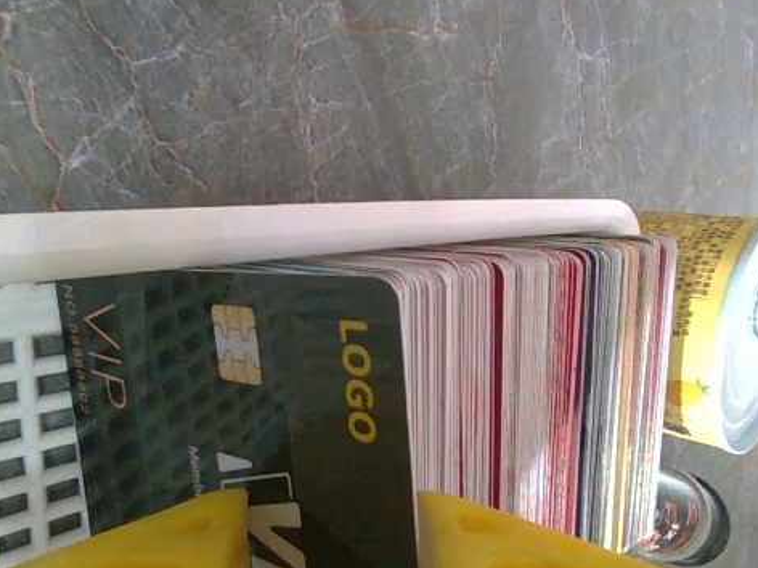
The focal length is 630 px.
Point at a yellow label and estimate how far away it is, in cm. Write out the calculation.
Position in the image: (712, 241)
Opposite edges: (665, 427), (701, 215)
Apparent span = √((701 − 665)² + (427 − 215)²) = 215 px
Physical span ≈ 6.6 cm
Depth = focal length × physical span / apparent span = 630 × 6.6 / 215 = 19.3 cm
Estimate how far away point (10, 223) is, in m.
0.077
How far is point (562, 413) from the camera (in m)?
0.121
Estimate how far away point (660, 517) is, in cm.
22.4
